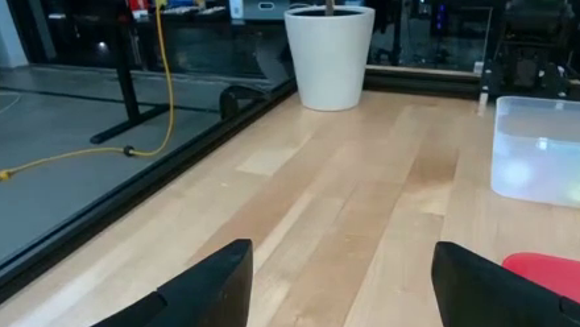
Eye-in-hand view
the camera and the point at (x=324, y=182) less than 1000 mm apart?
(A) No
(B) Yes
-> (B) Yes
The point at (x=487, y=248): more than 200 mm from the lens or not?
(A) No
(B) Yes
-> (B) Yes
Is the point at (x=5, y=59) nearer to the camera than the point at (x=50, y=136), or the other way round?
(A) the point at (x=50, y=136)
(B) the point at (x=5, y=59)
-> (A) the point at (x=50, y=136)
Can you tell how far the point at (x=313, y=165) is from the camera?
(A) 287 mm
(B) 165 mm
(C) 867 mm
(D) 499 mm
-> (D) 499 mm
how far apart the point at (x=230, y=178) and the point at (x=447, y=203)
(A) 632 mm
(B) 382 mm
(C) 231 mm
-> (C) 231 mm
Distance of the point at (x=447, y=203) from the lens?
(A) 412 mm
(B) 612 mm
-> (A) 412 mm
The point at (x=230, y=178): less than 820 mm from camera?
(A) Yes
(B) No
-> (A) Yes
